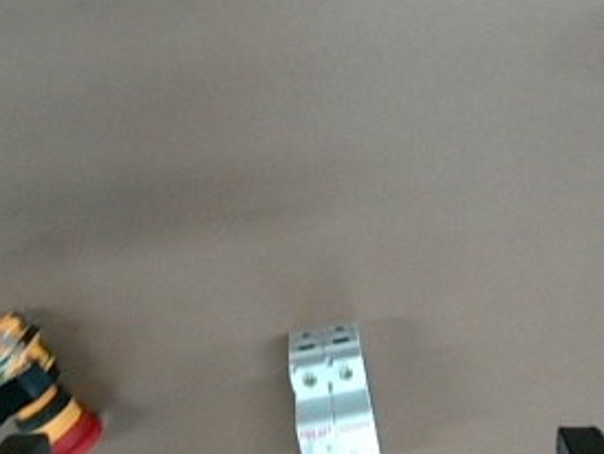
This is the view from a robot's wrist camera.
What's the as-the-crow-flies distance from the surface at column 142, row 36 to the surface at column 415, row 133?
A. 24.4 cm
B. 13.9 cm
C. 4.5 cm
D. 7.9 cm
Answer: B
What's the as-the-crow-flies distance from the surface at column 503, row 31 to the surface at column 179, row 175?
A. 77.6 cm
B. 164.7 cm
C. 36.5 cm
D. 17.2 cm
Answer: D
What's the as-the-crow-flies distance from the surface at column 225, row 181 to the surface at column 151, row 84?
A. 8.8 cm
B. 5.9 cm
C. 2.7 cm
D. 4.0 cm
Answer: B
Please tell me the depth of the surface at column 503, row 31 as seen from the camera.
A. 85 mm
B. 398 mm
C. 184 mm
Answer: B
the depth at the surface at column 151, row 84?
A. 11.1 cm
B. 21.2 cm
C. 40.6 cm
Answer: C
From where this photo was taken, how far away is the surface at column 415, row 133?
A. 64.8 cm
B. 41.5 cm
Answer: B
